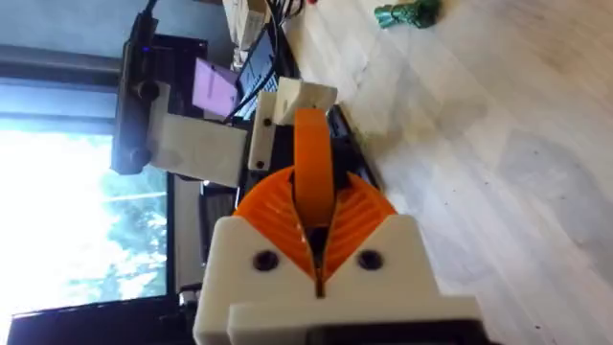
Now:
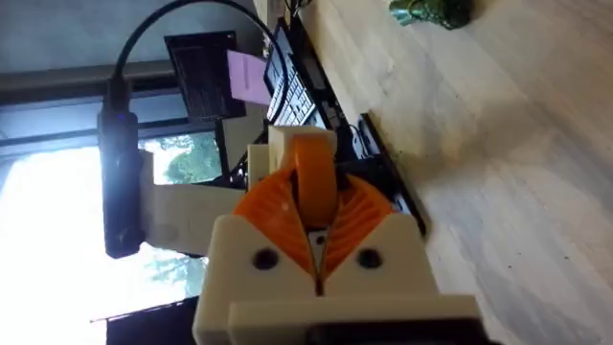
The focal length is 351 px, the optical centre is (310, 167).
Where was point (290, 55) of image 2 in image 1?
[271, 56]
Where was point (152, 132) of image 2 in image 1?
[97, 129]
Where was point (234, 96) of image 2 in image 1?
[194, 103]
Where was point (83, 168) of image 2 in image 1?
[8, 154]
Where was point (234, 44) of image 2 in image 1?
[204, 54]
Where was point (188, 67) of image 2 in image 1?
[153, 66]
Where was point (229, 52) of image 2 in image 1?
[198, 60]
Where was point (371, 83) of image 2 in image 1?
[346, 79]
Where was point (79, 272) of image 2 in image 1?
out of view
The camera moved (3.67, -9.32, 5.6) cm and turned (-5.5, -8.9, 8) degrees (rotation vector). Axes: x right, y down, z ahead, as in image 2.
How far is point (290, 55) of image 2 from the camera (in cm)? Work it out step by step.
Match in image 1: (271, 56)
Lens distortion: small
Without the rotation = (271, 56) rotated by (5.5, 8.9, -8) degrees = (307, 22)
Shift in y = 22 − 55 = -33 px
Pixels from centre = 22 − 167 = -145 px
Depth = (focal length × move down − pixels from centre × move ahead) / shift = (351 × (-9.32) − (-145) × 5.6) / (-33) = (-3271.32 − (-812)) / (-33) = -2459.32 / (-33) = 74.5 cm
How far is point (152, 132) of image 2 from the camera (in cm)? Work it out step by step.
Match in image 1: (97, 129)
Lens distortion: small
Without the rotation = (97, 129) rotated by (5.5, 8.9, -8) degrees = (159, 123)
Shift in y = 123 − 132 = -9 px, too small to triangulate
Estimated depth ≈ 351.4 cm
